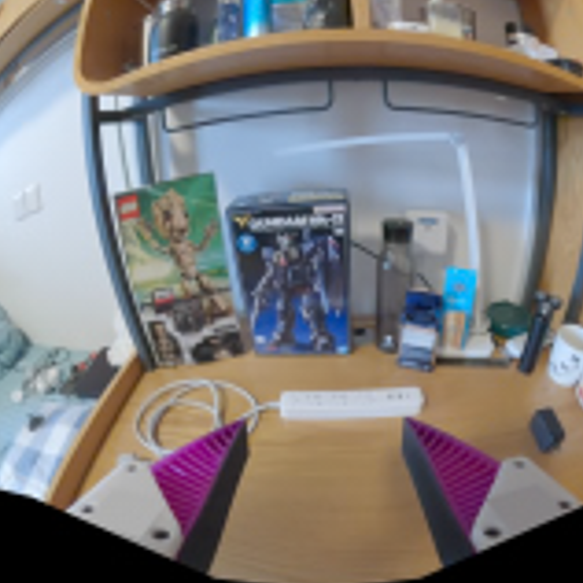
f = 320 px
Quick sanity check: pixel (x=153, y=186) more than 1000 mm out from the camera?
No

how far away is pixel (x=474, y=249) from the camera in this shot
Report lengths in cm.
50.8 cm

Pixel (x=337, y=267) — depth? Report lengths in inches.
20.6 in

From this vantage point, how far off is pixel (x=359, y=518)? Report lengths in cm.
31.6 cm

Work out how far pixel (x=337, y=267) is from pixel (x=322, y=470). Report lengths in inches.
12.4 in

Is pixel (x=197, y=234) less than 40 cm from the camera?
No

